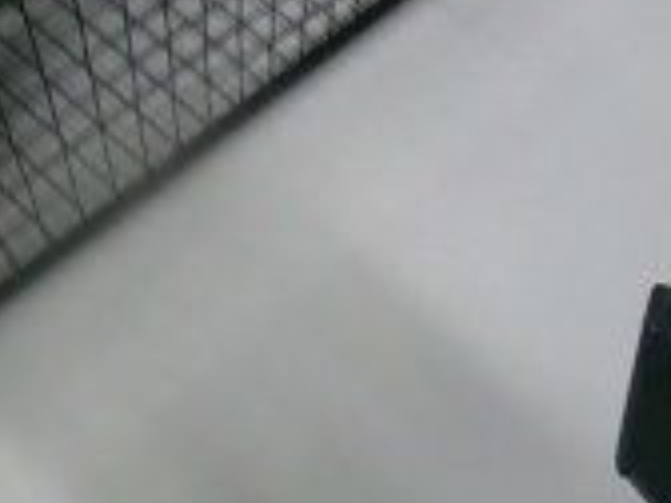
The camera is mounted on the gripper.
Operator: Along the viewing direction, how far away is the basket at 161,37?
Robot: From the viewpoint of this photo, the basket at 161,37 is 30.5cm away.
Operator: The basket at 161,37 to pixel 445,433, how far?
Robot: Going straight from the basket at 161,37 to pixel 445,433 covers 16.7cm.
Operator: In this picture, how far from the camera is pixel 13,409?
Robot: As far as I can tell, pixel 13,409 is 23.1cm from the camera.
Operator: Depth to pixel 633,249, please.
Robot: As far as I can tell, pixel 633,249 is 28.1cm from the camera.
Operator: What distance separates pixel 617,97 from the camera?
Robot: The distance from the camera to pixel 617,97 comes out to 31.2cm.
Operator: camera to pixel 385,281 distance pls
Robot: The distance between the lens and pixel 385,281 is 26.6cm.
